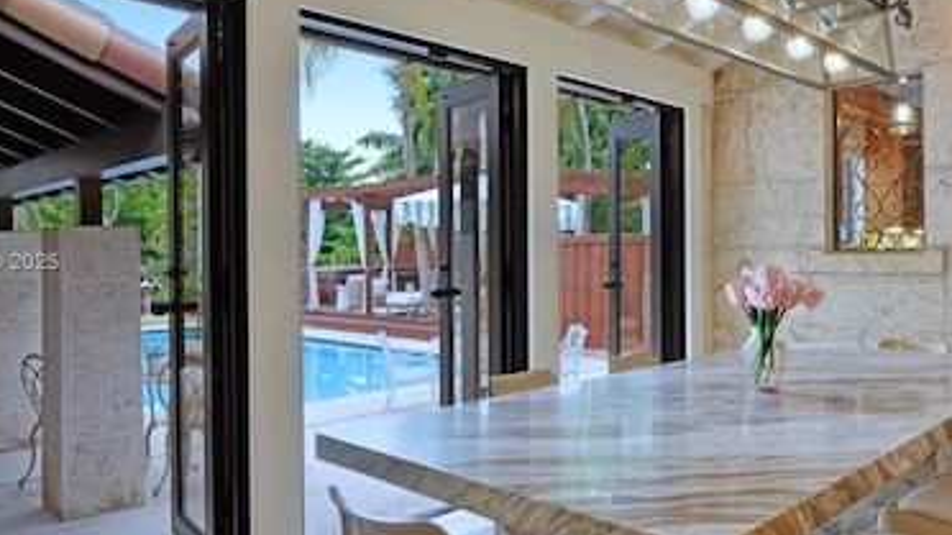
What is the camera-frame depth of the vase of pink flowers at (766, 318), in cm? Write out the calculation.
Edge pixels: (813, 284), (758, 389)
True size across the line of sight ≈ 36.0 cm
Size in pixels = √((813 - 758)² + (389 - 284)²) = 119 px
Focal length ≈ 750 px
Distance from the camera = focal length × true size / size in pixels = 750 × 36.0 / 119 = 226.9 cm
